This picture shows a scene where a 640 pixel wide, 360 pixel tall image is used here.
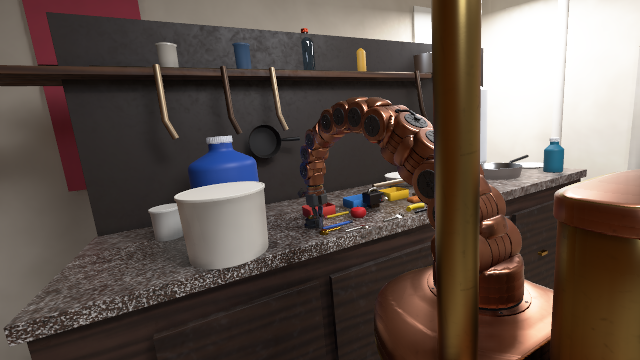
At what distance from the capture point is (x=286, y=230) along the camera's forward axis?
1107 millimetres

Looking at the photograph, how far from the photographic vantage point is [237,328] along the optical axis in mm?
851

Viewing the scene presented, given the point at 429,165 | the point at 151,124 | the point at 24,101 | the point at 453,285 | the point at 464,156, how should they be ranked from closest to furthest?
1. the point at 464,156
2. the point at 453,285
3. the point at 429,165
4. the point at 151,124
5. the point at 24,101

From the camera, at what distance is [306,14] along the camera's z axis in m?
2.258

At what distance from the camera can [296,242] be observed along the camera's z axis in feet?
3.189

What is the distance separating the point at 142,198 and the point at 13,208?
102.0 cm

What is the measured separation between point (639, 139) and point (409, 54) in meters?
1.927

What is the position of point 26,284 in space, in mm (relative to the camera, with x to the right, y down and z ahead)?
(-1810, 644, 1680)

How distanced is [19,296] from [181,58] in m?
1.791

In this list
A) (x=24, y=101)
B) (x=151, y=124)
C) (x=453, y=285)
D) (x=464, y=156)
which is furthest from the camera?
(x=24, y=101)

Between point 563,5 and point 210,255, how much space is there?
314.7 centimetres

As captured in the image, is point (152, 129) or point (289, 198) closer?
point (152, 129)

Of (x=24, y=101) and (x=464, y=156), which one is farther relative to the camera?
(x=24, y=101)

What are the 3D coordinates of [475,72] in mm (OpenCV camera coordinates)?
(172, -119, 301)

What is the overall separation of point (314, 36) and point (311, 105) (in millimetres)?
394

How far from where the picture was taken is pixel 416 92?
6.467 ft

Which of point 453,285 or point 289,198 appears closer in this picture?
point 453,285

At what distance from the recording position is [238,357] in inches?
33.96

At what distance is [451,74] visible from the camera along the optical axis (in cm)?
30.4

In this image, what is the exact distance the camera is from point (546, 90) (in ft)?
8.490

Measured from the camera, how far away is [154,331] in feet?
2.552

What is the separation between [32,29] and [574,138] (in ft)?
13.246

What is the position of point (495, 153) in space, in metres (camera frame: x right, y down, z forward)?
(2.001, -0.302, 3.106)
